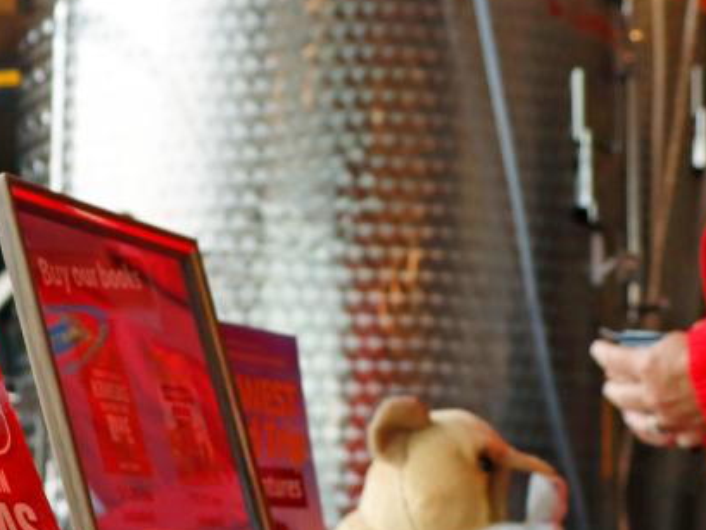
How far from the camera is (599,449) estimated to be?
9.96 ft

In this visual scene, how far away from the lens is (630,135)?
3139 mm

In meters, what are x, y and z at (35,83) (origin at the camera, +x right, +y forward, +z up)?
(-0.51, 3.17, 0.29)

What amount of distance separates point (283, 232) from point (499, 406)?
385mm

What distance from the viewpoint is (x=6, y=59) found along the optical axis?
356 cm

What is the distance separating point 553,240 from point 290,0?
0.52m

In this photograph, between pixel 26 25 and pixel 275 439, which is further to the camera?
pixel 26 25

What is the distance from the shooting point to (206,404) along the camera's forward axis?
51.8 inches

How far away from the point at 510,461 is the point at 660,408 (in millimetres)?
151

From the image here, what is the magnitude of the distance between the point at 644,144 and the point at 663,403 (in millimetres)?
1544

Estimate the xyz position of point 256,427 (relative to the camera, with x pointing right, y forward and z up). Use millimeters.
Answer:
(-70, 1454, -118)

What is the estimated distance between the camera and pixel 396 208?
2.81 meters

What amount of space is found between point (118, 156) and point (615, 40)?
2.58 feet

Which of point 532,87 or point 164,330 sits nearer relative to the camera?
point 164,330

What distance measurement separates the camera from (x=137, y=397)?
1207 mm

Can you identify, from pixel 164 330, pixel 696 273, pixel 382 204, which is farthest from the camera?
pixel 696 273

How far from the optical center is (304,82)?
2.81m

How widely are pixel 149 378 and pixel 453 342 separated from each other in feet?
5.26

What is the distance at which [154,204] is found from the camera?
2.86m

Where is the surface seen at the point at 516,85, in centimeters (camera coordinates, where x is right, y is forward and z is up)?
(23, 290, 26)

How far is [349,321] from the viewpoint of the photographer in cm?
278

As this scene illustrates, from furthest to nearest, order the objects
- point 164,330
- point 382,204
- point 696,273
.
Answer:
point 696,273 > point 382,204 > point 164,330
